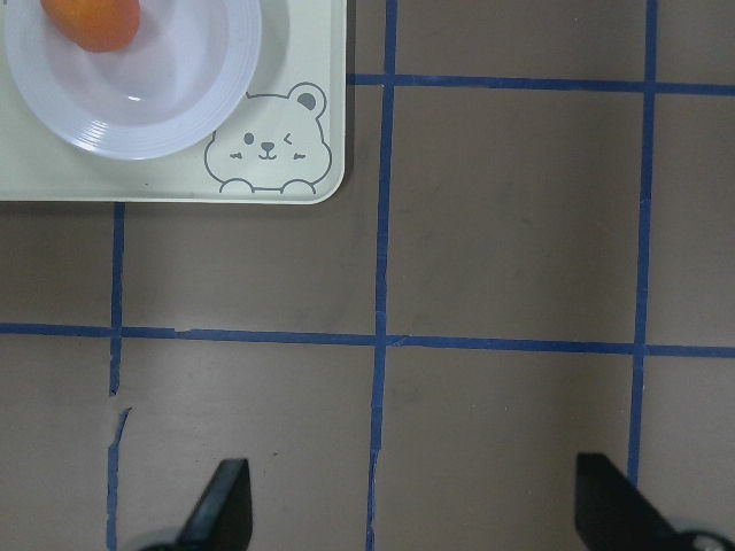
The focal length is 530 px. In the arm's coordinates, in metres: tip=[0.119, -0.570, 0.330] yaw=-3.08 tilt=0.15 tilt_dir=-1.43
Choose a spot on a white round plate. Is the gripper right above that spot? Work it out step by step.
White round plate: at (144, 100)
Spot straight below the gripper: (389, 351)
Offset right in the picture ~ -0.217 m
Offset up in the picture ~ 0.235 m
Picture right, in the arm's axes = (cos(yaw), sin(yaw)) = (cos(-3.08), sin(-3.08)) = (-0.998, -0.062)
Picture up, in the arm's axes = (-sin(yaw), cos(yaw)) = (0.062, -0.998)
Move = offset right * picture right + offset up * picture up = -0.217 * (-0.998, -0.062) + 0.235 * (0.062, -0.998) = (0.231, -0.221) m
New position = tip + move = (0.119, -0.570) + (0.231, -0.221) = (0.350, -0.791) m
Distance to move = sqrt(0.231**2 + (-0.221)**2) = 0.320 m
Lined up (within 0.02 m)? 0.320 >= 0.02, so no
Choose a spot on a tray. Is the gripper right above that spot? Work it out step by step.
Tray: at (277, 152)
Spot straight below the gripper: (389, 351)
Offset right in the picture ~ -0.098 m
Offset up in the picture ~ 0.184 m
Picture right, in the arm's axes = (cos(yaw), sin(yaw)) = (cos(-3.08), sin(-3.08)) = (-0.998, -0.062)
Picture up, in the arm's axes = (-sin(yaw), cos(yaw)) = (0.062, -0.998)
Move = offset right * picture right + offset up * picture up = -0.098 * (-0.998, -0.062) + 0.184 * (0.062, -0.998) = (0.109, -0.178) m
New position = tip + move = (0.119, -0.570) + (0.109, -0.178) = (0.228, -0.748) m
Distance to move = sqrt(0.109**2 + (-0.178)**2) = 0.209 m
Lined up (within 0.02 m)? 0.209 >= 0.02, so no
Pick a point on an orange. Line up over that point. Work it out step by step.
Orange: at (103, 25)
Spot straight below the gripper: (389, 351)
Offset right in the picture ~ -0.226 m
Offset up in the picture ~ 0.276 m
Picture right, in the arm's axes = (cos(yaw), sin(yaw)) = (cos(-3.08), sin(-3.08)) = (-0.998, -0.062)
Picture up, in the arm's axes = (-sin(yaw), cos(yaw)) = (0.062, -0.998)
Move = offset right * picture right + offset up * picture up = -0.226 * (-0.998, -0.062) + 0.276 * (0.062, -0.998) = (0.243, -0.261) m
New position = tip + move = (0.119, -0.570) + (0.243, -0.261) = (0.362, -0.831) m
Distance to move = sqrt(0.243**2 + (-0.261)**2) = 0.357 m
Lined up already (within 0.02 m)? 0.357 >= 0.02, so no
